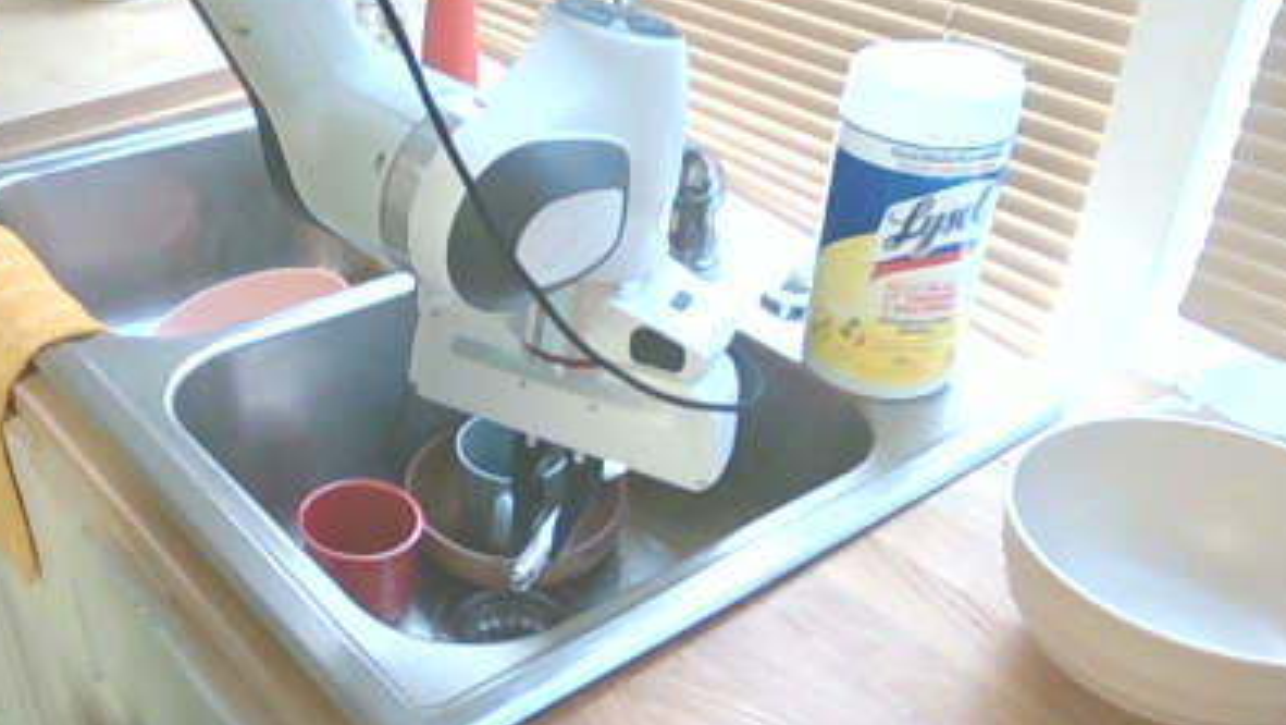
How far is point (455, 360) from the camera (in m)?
0.765
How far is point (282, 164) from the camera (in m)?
0.642
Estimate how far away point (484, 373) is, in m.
0.760
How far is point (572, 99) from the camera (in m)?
0.590
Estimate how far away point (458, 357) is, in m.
0.763
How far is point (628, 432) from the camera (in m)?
0.732
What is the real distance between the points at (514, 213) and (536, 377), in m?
0.188
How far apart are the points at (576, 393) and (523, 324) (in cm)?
6.0
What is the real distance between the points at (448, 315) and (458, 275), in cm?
16.6
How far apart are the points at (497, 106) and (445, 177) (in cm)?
4.5
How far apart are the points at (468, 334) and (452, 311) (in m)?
0.017
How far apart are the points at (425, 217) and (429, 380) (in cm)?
21.3
